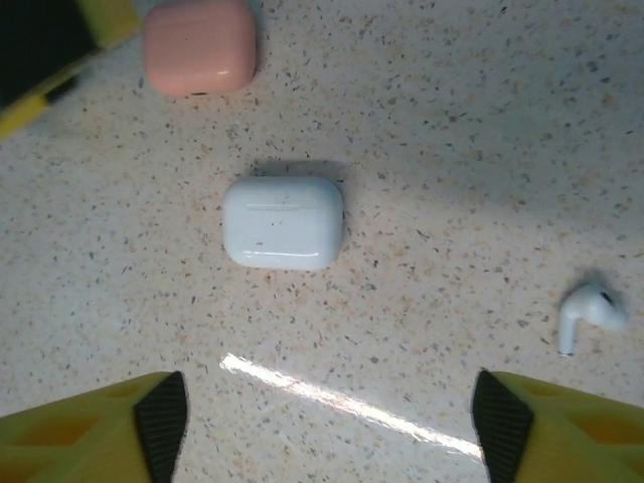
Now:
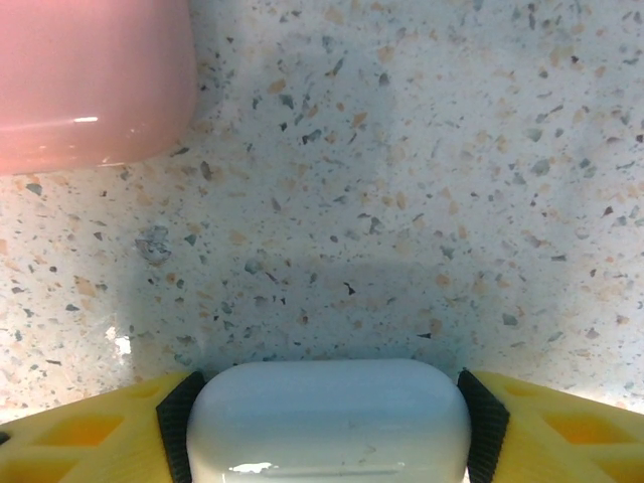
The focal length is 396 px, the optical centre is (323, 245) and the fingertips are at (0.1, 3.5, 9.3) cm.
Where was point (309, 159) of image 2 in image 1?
[294, 97]
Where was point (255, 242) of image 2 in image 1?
[270, 131]
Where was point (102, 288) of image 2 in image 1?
[210, 149]
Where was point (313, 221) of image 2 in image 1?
[294, 123]
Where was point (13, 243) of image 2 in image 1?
[184, 129]
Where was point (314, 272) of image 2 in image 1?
[293, 145]
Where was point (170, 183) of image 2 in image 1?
[242, 106]
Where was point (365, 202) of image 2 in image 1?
[316, 115]
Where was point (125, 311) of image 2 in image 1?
[217, 160]
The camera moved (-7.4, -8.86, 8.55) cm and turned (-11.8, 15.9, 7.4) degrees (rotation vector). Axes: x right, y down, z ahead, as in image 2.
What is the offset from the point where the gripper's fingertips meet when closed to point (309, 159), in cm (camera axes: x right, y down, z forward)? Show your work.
Match in image 1: (294, 97)
Lens distortion: small
Corrected for the turn = (294, 97) rotated by (11.8, -15.9, -7.4) degrees = (139, -7)
Parallax in x = 139 - 309 = -170 px
Pixels from centre = 139 - 323 = -184 px
Depth = (focal length * move right - pixels from centre * move ahead) / parallax = (396 * (-7.4) - (-184) * 8.55) / (-170) = (-2930.4 - (-1573.2)) / (-170) = -1357.2 / (-170) = 8.0 cm
Right of the camera = (x - centre x) * depth / focal length = (309 - 323) * 8.0 / 396 = -0.3 cm
Down from the camera = (y - centre y) * depth / focal length = (159 - 245) * 8.0 / 396 = -1.7 cm
Offset = (right, down, depth) - fingertips = (-0.3, -1.7, 8.0) - (0.1, 3.5, 9.3) = (-0.4, -5.2, -1.3) cm
Between the fingers? no
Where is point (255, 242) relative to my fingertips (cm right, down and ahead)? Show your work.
Match in image 1: (270, 131)
Lens distortion: small
Corrected for the turn = (270, 131) rotated by (11.8, -15.9, -7.4) degrees = (116, 37)
Parallax in y = 37 - 242 = -205 px
Pixels from centre = 37 - 245 = -208 px
Depth = (focal length * move down - pixels from centre * move ahead) / parallax = (396 * (-8.86) - (-208) * 8.55) / (-205) = (-3508.56 - (-1778.4)) / (-205) = -1730.16 / (-205) = 8.4 cm
Right of the camera = (x - centre x) * depth / focal length = (255 - 323) * 8.4 / 396 = -1.4 cm
Down from the camera = (y - centre y) * depth / focal length = (242 - 245) * 8.4 / 396 = -0.1 cm
Offset = (right, down, depth) - fingertips = (-1.4, -0.1, 8.4) - (0.1, 3.5, 9.3) = (-1.5, -3.6, -0.9) cm
Between the fingers? no
